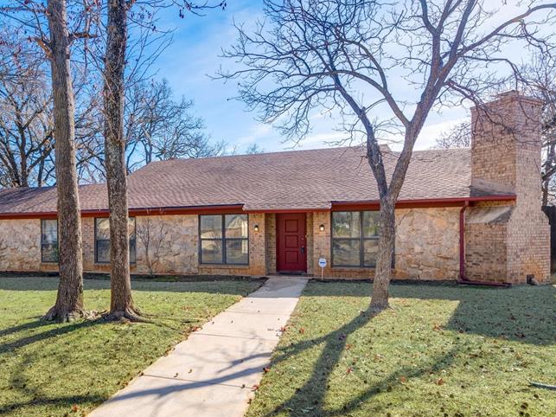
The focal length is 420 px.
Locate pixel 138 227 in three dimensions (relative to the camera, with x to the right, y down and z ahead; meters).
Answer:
(-4.66, 0.64, 13.40)

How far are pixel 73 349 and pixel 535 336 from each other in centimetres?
620

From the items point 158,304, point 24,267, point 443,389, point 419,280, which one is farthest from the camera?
point 24,267

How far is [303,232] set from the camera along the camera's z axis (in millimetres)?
13099

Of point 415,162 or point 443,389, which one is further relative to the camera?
point 415,162

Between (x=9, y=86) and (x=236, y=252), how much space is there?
13705 millimetres

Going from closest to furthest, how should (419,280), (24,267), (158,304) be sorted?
1. (158,304)
2. (419,280)
3. (24,267)

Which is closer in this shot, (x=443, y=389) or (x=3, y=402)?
(x=3, y=402)

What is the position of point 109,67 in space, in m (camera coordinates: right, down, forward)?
(-2.59, -2.17, 6.05)

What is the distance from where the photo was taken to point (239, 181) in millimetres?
14590

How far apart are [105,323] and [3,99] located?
14.3 m

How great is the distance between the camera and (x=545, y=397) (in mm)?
4195

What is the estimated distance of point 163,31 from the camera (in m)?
5.62

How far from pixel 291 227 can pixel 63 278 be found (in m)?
7.81

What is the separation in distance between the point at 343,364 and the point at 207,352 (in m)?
1.70

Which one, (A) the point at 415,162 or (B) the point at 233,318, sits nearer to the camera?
(B) the point at 233,318

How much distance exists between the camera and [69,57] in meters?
6.37

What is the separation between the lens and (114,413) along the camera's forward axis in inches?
141

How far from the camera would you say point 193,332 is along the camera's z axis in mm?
6178

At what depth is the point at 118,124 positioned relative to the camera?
6.37 meters

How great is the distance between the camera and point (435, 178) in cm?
1307

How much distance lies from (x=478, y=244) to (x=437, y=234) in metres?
0.98

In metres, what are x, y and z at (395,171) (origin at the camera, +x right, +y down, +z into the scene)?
(2.10, -0.69, 8.02)
